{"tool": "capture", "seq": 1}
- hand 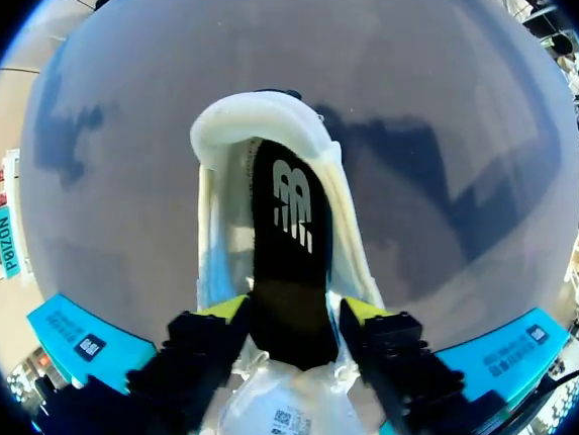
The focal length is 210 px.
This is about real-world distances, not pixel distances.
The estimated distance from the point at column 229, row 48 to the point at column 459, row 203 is 27.6 cm.
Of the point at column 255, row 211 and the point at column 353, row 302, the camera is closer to the point at column 353, row 302.
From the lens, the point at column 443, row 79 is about 14.2 cm away.
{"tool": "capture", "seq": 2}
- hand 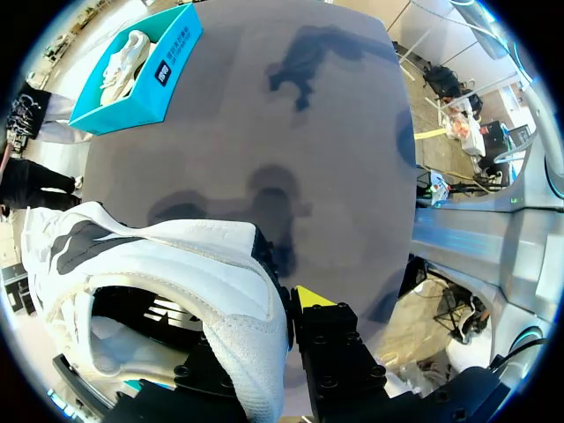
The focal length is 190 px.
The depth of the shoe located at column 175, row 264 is 7.5 cm.
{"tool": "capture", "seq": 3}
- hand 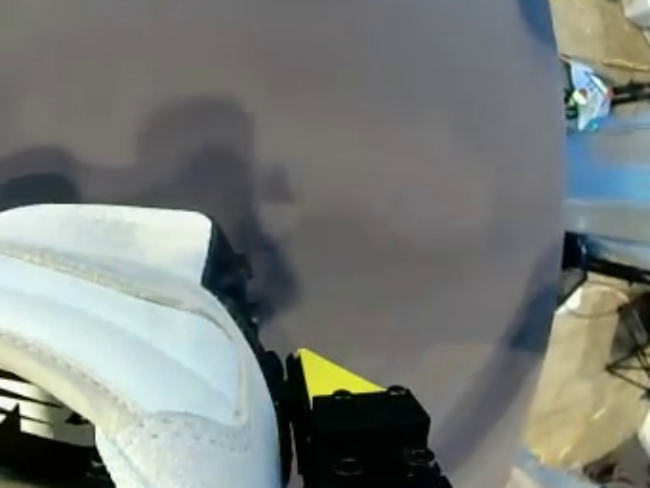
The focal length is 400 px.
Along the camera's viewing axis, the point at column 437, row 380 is 47.0 cm out.
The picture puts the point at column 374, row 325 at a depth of 43.3 cm.
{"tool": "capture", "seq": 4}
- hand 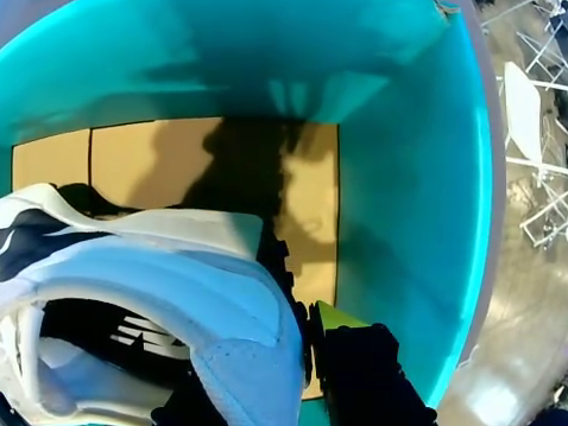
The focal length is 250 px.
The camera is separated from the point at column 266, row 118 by 17.9 cm.
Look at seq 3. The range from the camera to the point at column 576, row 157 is 75.1 cm.
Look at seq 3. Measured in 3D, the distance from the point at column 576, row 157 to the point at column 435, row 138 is 55.3 cm.
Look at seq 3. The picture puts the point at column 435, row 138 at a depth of 42.0 cm.
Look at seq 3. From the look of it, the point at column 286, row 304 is 40.3 cm from the camera.
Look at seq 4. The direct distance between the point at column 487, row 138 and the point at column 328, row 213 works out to 14.2 cm.
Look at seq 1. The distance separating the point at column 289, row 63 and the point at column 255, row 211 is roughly 13.5 cm.
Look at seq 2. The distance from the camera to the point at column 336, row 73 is 36.0 cm.
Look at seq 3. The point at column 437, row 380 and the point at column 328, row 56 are 39.4 cm apart.
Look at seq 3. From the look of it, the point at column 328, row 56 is 37.6 cm from the camera.
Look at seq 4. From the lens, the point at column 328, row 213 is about 19.4 cm away.
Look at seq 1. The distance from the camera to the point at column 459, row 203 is 16.7 cm.
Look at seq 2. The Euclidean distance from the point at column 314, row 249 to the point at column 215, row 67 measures 50.9 cm.
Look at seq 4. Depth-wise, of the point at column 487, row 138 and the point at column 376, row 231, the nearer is the point at column 487, row 138.
